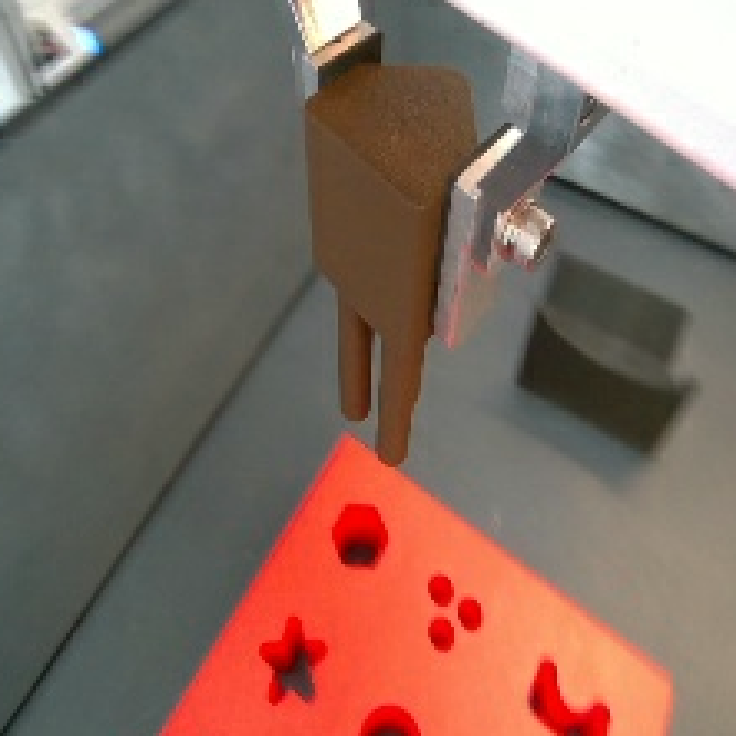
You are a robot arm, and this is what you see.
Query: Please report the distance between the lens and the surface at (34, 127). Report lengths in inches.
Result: 14.1 in
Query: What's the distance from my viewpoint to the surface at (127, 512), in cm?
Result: 38.3 cm
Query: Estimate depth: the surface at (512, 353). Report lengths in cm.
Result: 47.3 cm
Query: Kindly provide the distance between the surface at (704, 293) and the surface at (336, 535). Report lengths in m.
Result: 0.412 m
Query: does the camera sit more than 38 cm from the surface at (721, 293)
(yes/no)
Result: yes
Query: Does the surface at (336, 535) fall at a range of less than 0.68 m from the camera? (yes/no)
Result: yes
